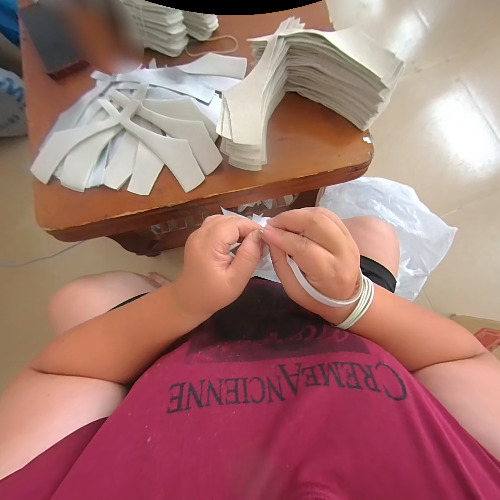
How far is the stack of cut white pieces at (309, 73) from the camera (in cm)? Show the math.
Opposite edges: (216, 131), (402, 61)
Real span: about 33.4 cm
Span in the image = sqrt((402 - 216)^2 + (131 - 61)^2) = 199 px
Focal length: about 220 px
Distance from the camera = focal length * real span / span in the image = 220 * 33.4 / 199 = 36.9 cm
